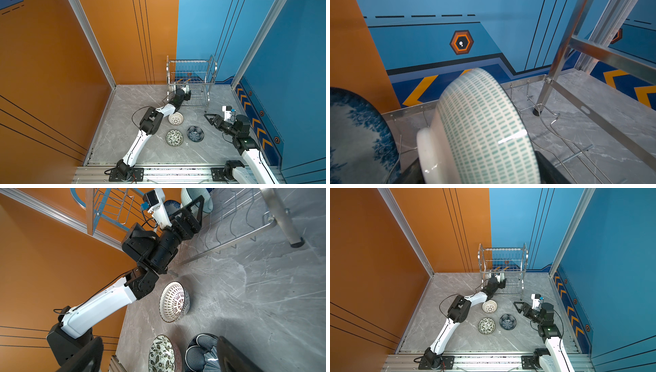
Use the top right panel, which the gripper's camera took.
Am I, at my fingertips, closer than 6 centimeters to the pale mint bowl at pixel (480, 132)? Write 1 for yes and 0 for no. 1
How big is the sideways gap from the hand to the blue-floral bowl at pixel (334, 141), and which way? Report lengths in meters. It comes to 0.127 meters to the left.
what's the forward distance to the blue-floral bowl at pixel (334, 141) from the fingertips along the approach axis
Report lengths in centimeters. Estimated 1.5 centimeters.
